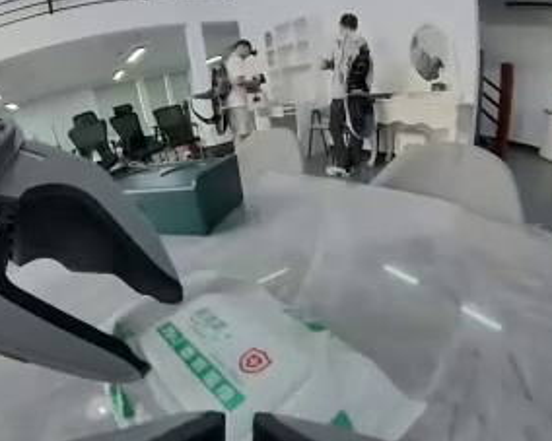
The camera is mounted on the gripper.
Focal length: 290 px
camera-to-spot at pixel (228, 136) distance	501.5 cm
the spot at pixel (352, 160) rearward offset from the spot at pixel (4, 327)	341.5 cm
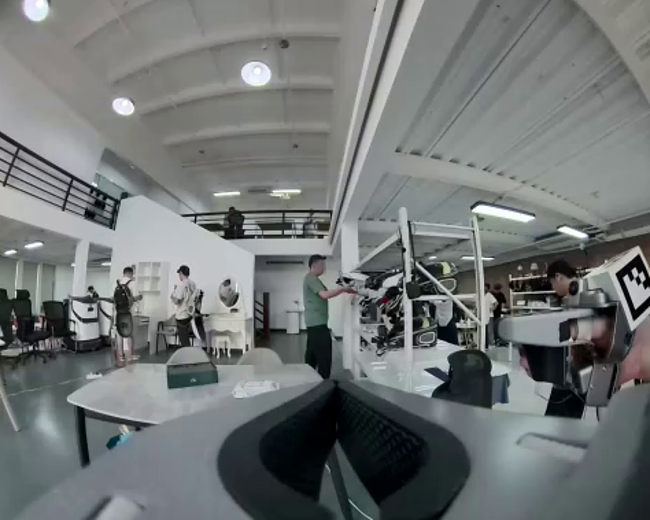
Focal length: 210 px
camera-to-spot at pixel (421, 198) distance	319.9 cm
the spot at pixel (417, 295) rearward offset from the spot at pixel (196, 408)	55.2 cm
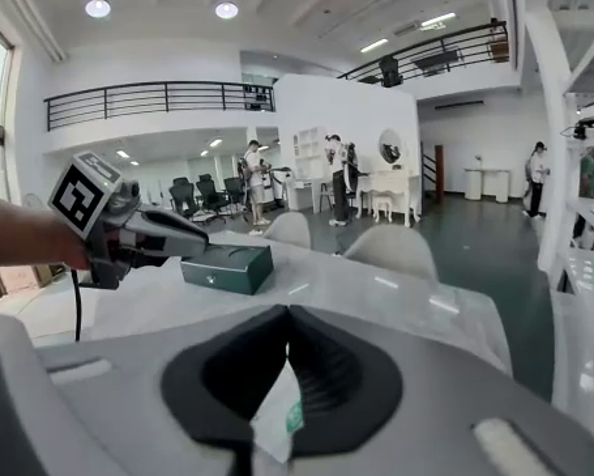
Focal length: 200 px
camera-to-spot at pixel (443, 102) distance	363.6 cm
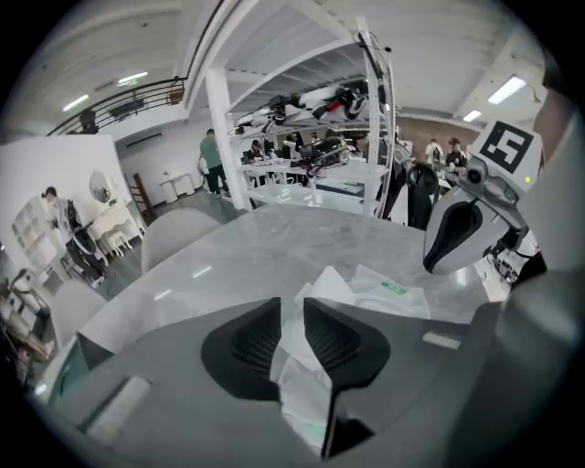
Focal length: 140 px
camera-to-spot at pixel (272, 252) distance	28.9 cm
